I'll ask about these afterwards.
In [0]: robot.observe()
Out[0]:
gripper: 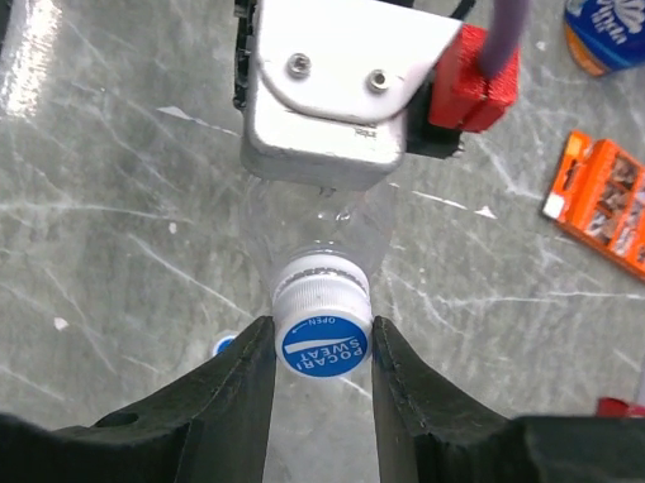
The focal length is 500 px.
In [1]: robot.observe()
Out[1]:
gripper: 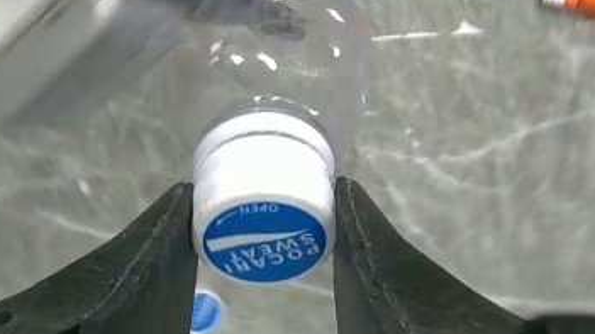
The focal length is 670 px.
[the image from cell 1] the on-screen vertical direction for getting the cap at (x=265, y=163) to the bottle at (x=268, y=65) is up
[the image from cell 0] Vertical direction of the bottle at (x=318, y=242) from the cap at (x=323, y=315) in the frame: up
